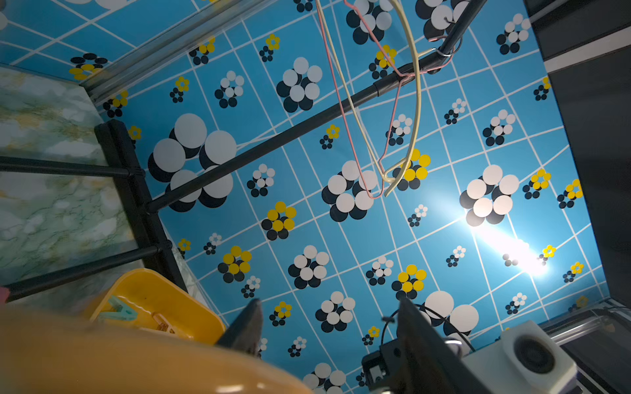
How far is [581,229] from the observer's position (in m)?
0.544

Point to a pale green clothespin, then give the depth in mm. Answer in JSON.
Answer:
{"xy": [119, 308], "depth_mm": 359}

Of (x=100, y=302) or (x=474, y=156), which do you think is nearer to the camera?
(x=100, y=302)

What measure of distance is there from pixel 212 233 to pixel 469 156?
0.673m

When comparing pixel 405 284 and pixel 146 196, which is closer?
pixel 146 196

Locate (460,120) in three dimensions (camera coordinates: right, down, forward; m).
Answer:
(0.316, -0.142, 0.521)

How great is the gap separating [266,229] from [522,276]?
66.9 cm

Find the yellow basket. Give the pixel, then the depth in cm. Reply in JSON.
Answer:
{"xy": [163, 299], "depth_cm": 40.9}

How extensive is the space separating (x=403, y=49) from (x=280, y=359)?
2.696ft

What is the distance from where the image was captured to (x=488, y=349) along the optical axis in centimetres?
17.9

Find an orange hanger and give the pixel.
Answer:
(102,358)

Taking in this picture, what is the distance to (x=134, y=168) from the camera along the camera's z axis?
0.465 meters

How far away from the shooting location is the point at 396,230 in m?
0.564

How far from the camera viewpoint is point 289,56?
1.716ft

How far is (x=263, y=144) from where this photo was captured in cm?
44.0

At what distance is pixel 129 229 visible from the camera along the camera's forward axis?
44.1 cm

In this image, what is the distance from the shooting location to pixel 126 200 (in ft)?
1.486

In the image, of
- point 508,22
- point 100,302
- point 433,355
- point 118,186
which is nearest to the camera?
point 433,355

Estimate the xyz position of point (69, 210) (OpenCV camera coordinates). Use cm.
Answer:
(-42.1, 3.9, 36.1)

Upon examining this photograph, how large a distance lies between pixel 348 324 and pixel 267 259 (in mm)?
277
